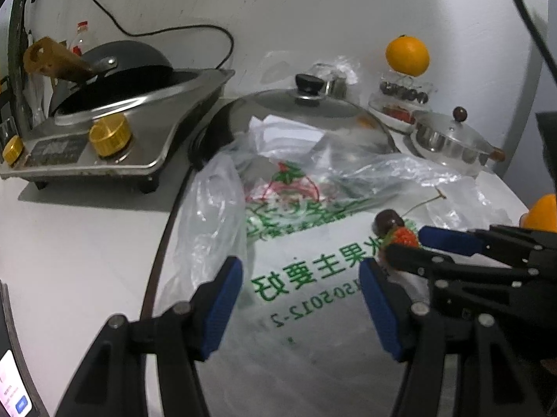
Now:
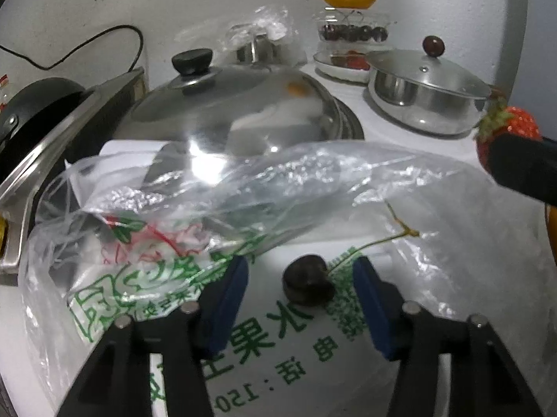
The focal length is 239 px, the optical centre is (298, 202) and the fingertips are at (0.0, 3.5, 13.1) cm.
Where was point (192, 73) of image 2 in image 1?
[308, 91]
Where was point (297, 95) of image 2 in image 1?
[366, 127]
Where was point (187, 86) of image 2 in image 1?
[301, 98]
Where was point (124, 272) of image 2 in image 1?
[265, 207]
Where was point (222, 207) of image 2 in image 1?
[356, 175]
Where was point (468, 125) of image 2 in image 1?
[473, 171]
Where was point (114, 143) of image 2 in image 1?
[276, 118]
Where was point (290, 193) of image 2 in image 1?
[393, 175]
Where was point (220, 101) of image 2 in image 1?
[325, 117]
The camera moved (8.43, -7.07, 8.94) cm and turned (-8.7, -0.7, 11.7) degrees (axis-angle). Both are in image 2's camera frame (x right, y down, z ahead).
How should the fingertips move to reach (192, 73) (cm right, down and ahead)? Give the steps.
Same point in image 1: (308, 91)
Lens distortion: too large to triangulate
Depth ~ 18.5 cm
Right of the camera ~ -9.9 cm
Down from the camera ~ -12.1 cm
Offset = (right, down, depth) - fingertips = (-9.9, -12.1, 18.5) - (0.0, 3.5, 13.1) = (-9.9, -15.6, 5.4) cm
Between the fingers? no
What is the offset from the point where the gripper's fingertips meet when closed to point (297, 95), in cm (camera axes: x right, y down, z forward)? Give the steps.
Same point in image 1: (366, 127)
Lens distortion: too large to triangulate
Depth ~ 21.0 cm
Right of the camera ~ 0.0 cm
Down from the camera ~ -10.1 cm
Offset = (right, down, depth) - fingertips = (0.0, -10.1, 21.0) - (0.0, 3.5, 13.1) = (0.0, -13.6, 7.9) cm
Between the fingers? no
